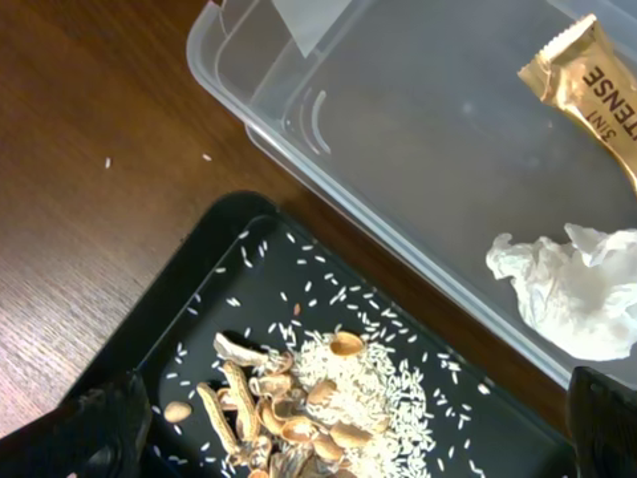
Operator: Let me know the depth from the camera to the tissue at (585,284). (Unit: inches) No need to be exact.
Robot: about 8 inches
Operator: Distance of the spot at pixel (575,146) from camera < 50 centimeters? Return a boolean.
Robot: true
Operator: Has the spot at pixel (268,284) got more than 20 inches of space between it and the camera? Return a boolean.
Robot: false
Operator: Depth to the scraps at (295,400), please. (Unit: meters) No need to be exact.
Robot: about 0.26 meters
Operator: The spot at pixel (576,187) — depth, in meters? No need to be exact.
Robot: about 0.24 meters
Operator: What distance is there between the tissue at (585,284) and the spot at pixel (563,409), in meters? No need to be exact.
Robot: about 0.09 meters
